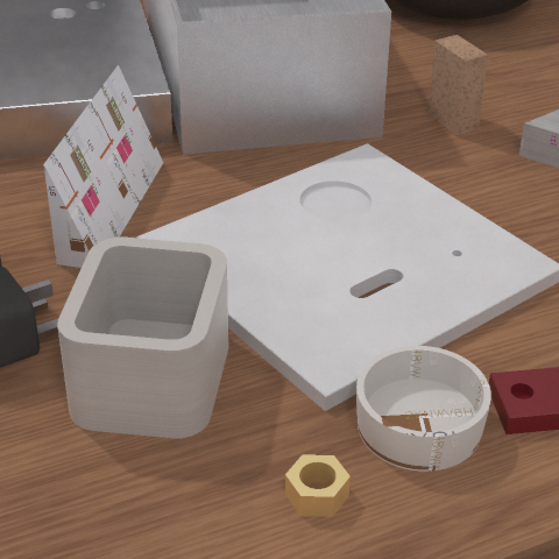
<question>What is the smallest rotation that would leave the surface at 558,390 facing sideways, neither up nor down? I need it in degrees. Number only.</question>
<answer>90</answer>
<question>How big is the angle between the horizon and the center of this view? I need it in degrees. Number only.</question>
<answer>37</answer>
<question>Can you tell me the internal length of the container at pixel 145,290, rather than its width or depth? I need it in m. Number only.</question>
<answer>0.069</answer>
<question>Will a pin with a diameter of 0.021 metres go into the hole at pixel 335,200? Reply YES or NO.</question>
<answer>YES.</answer>
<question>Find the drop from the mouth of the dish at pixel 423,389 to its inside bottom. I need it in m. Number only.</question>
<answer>0.018</answer>
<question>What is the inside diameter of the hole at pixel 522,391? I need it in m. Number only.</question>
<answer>0.012</answer>
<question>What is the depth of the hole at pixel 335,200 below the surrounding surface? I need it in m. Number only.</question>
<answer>0.004</answer>
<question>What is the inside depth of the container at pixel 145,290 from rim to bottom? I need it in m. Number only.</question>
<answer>0.048</answer>
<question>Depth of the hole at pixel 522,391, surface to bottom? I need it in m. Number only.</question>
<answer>0.006</answer>
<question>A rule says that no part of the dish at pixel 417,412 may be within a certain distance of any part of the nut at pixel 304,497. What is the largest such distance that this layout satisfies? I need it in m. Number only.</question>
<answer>0.024</answer>
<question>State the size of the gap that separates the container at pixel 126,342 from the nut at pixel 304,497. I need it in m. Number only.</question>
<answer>0.057</answer>
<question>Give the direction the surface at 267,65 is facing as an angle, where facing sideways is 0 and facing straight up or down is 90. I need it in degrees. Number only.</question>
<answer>0</answer>
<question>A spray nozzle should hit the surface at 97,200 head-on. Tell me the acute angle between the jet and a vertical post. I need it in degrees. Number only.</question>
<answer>69</answer>
